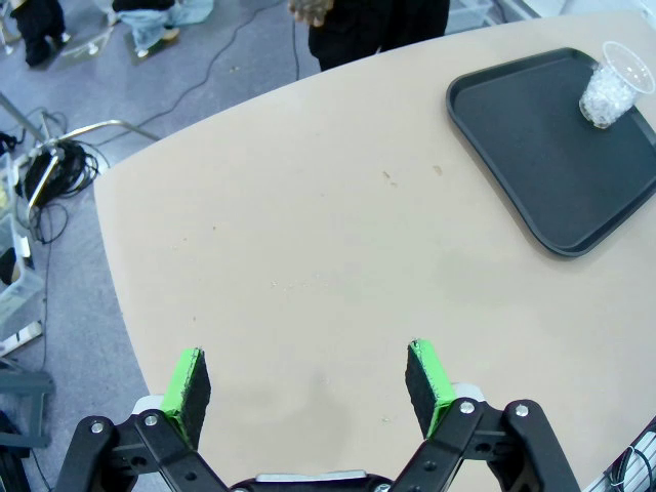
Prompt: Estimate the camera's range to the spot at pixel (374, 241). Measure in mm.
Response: Approx. 375 millimetres.

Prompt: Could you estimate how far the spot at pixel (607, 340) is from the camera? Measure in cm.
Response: Approx. 32.4 centimetres.

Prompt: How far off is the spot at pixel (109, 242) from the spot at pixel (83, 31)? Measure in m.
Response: Approx. 2.472 metres.

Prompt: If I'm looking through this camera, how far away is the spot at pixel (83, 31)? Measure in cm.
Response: Approx. 182.2 centimetres.

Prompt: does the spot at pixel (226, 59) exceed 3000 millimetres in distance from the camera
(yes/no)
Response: No.

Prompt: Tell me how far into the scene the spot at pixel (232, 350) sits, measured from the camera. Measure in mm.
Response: Approx. 350 millimetres.

